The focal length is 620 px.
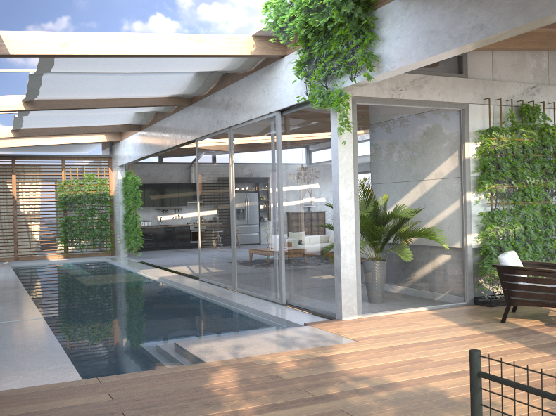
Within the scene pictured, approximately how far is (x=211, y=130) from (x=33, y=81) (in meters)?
3.09

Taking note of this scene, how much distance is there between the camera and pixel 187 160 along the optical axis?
22390 mm

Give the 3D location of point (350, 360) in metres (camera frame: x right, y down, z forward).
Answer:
(0.63, 1.33, 5.42)

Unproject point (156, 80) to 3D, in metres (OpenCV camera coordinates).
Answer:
(-2.03, -2.13, 10.42)

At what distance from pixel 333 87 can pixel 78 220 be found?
13491 mm

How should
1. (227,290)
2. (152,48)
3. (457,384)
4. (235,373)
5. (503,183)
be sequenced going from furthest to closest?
(227,290) → (503,183) → (152,48) → (235,373) → (457,384)

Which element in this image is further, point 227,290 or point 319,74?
point 227,290

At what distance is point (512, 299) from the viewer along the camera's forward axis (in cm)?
689

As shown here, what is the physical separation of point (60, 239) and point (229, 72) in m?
10.7

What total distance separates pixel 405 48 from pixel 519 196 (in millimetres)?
3233

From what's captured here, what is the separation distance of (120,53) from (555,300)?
5698 mm

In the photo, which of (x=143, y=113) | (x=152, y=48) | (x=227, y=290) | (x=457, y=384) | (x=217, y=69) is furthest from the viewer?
(x=143, y=113)

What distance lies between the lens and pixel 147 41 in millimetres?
7666

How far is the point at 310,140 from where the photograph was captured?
8113mm

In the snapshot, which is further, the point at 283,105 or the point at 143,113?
the point at 143,113

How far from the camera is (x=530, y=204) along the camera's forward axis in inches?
339

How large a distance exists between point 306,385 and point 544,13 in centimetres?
329

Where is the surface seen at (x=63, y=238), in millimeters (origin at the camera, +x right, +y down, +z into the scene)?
(-6407, 915, 18610)

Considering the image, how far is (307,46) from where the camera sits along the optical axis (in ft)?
25.2

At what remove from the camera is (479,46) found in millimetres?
5437

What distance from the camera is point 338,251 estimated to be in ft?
24.2

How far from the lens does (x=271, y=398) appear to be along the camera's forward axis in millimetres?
4399

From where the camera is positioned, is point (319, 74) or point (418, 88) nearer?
point (319, 74)
